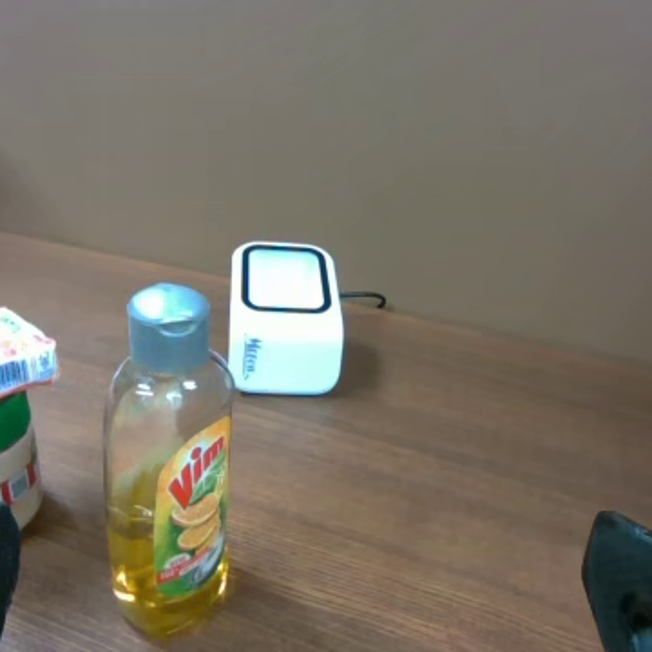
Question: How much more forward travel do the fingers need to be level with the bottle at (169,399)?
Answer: 12.4 cm

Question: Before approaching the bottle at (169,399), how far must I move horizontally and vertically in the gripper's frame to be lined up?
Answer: left: 5.2 cm / down: 5.0 cm

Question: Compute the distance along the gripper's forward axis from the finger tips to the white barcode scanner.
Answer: 33.4 cm

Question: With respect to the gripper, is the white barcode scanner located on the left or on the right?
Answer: left

